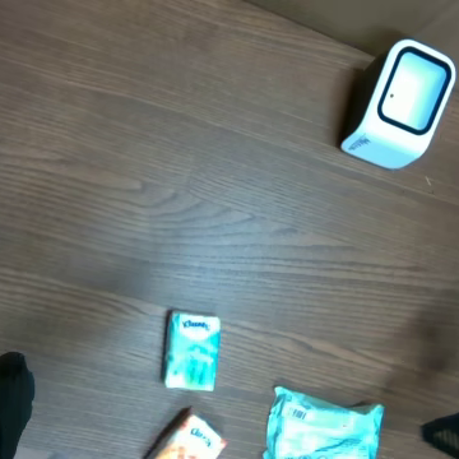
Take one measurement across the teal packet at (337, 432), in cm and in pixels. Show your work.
Actual size ≈ 13.0 cm
Edges: (268, 422), (377, 439)
Size in pixels = √((377 - 268)² + (439 - 422)²) = 110 px
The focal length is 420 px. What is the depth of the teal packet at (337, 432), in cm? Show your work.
Depth = focal length · actual size / size in pixels = 420 · 13.0 / 110 = 49.6 cm
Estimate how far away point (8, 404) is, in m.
0.086
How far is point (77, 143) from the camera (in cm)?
43.6
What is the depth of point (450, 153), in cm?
56.1
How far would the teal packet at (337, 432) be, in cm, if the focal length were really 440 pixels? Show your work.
Depth = focal length · actual size / size in pixels = 440 · 13.0 / 110 = 52.0 cm
